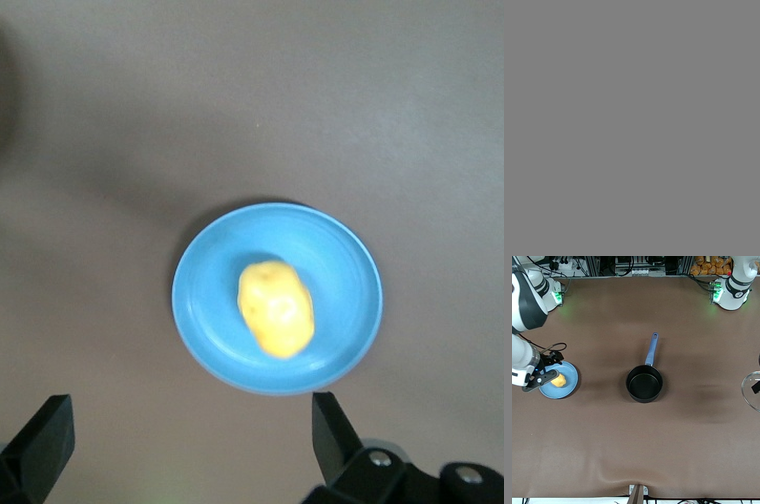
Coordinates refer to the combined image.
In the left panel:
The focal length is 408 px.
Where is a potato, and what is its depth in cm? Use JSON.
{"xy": [275, 307], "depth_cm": 35.1}
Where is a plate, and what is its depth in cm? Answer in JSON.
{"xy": [208, 316], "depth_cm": 41.0}
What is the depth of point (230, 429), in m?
0.460
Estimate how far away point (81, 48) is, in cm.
35.6
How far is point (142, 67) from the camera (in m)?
0.354
